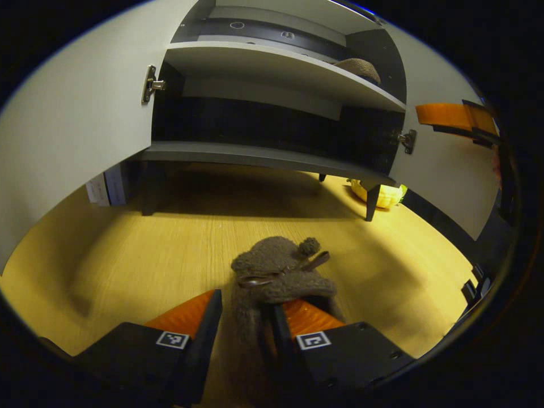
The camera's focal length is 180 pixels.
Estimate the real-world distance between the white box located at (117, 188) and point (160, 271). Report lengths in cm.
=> 20.6 cm
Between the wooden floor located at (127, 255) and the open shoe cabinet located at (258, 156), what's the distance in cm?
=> 22.8 cm
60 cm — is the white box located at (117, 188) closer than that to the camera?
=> yes
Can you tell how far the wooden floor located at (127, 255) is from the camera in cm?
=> 16.6 cm
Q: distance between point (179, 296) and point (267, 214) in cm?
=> 22.5 cm
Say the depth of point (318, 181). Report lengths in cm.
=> 60.3 cm
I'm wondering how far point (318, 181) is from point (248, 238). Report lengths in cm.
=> 41.9 cm
